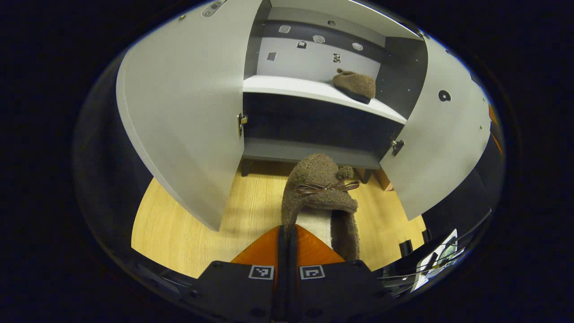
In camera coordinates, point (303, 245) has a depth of 9 centimeters.
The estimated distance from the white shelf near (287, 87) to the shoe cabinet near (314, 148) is 26 centimeters.
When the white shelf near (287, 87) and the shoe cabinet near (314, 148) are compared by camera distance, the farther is the shoe cabinet.
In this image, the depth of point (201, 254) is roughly 28 centimeters.
